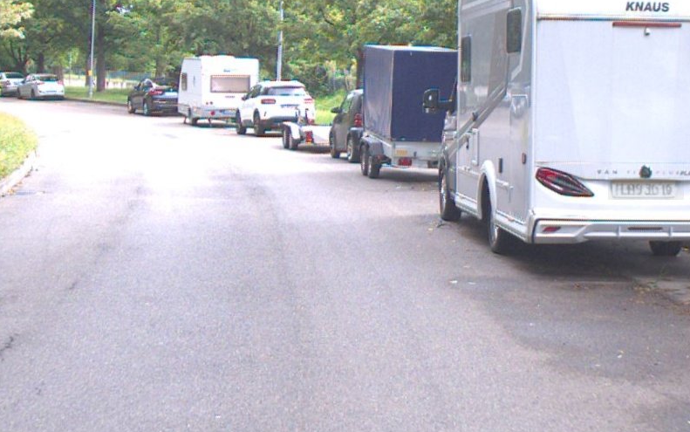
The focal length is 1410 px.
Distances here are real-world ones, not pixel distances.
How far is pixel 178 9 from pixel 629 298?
2192 inches

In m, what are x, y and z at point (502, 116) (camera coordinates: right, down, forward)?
(1.58, -0.94, 14.03)

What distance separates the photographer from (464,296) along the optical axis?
11.3 metres

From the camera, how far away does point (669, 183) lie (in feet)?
42.2

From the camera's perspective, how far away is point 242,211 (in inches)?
754

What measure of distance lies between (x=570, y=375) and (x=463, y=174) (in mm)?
8814

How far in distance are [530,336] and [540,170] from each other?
3604 mm

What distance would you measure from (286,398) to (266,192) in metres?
14.8

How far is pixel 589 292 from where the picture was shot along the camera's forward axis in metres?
11.9

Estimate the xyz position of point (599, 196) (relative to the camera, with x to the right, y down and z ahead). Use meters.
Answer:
(2.32, -0.17, 12.81)

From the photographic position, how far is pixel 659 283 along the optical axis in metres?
12.4

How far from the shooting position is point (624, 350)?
9.04 metres

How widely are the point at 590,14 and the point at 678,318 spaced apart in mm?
3321

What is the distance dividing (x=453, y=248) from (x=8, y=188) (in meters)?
10.0

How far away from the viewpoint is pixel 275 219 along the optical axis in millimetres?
17893

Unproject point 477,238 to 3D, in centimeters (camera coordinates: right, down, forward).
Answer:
(150, 24, 1593)

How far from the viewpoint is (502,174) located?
47.6 ft

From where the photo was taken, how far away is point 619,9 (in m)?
12.7
